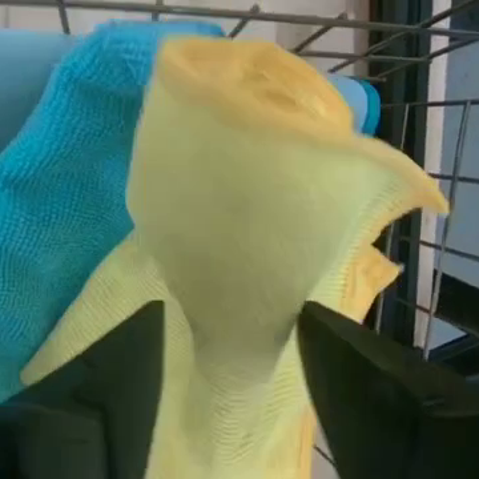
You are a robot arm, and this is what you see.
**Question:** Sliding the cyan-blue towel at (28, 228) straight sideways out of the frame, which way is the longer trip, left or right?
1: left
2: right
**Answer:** 2

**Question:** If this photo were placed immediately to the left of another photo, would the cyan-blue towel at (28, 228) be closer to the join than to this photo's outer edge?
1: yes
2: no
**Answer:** 2

